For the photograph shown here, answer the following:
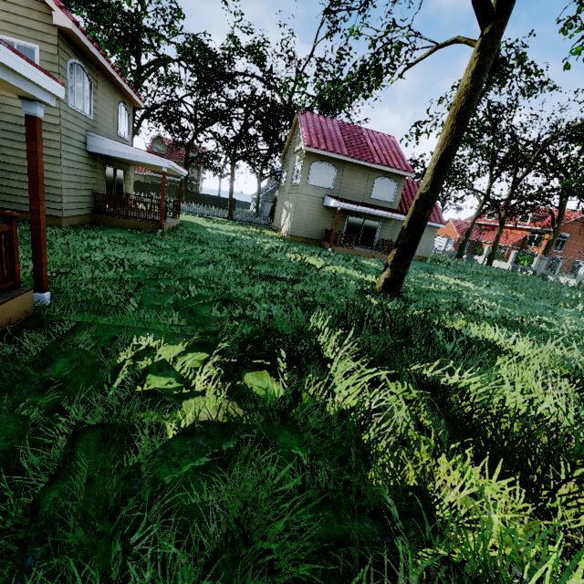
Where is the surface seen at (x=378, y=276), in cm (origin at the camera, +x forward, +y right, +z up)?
(1246, 368, 68)

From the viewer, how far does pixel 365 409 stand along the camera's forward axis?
3.25m

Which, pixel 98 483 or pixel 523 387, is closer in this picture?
pixel 98 483

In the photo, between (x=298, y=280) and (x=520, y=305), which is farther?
(x=520, y=305)

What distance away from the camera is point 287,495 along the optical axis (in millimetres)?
2311

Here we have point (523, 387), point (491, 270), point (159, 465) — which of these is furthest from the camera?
point (491, 270)

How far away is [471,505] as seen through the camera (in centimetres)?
227

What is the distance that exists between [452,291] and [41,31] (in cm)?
1734

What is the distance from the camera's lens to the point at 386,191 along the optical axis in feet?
72.5

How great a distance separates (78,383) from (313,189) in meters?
20.0

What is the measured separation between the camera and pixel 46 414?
2615 millimetres

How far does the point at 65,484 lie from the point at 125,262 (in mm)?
6614

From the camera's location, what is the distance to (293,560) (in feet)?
6.18

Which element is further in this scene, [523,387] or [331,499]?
[523,387]

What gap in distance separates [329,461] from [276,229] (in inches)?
981

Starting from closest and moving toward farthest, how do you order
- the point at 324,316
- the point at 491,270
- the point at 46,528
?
1. the point at 46,528
2. the point at 324,316
3. the point at 491,270

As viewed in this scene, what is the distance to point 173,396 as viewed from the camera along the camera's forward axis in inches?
124

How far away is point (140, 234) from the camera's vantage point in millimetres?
11719

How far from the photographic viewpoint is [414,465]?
274 centimetres

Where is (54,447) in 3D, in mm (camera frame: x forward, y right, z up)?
(2326, -1894, -1239)

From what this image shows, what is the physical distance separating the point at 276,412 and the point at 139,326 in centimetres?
271

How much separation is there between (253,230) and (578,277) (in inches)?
1089

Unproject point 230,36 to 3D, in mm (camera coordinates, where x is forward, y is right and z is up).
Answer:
(27484, -5797, 24092)
